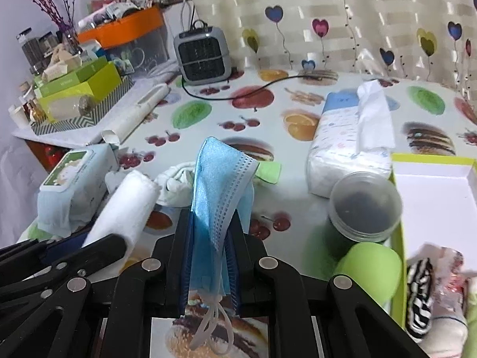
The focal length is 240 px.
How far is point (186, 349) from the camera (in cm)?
16.7
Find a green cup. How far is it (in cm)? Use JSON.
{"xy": [370, 266], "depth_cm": 12.9}
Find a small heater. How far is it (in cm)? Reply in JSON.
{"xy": [203, 52], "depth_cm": 51.1}
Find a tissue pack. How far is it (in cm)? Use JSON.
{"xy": [346, 143], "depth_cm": 21.0}
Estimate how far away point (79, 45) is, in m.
0.724
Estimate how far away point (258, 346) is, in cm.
15.7
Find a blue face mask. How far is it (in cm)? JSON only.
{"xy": [219, 175], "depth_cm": 11.3}
